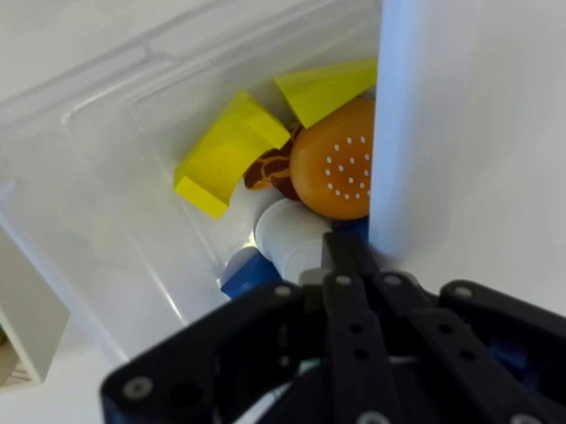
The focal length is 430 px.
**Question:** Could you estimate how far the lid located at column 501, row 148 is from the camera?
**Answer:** around 282 millimeters

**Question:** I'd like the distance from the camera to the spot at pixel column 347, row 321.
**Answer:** around 100 millimeters

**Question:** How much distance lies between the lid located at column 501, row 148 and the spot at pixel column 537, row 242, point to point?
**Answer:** around 87 millimeters

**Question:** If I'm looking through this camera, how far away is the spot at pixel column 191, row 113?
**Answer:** around 236 millimeters

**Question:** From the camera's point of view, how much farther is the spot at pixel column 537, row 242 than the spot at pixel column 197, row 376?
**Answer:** around 233 millimeters

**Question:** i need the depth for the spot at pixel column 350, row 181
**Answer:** around 238 millimeters

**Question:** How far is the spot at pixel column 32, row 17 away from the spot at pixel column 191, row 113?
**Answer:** around 87 millimeters

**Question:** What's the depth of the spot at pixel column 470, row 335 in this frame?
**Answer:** around 97 millimeters

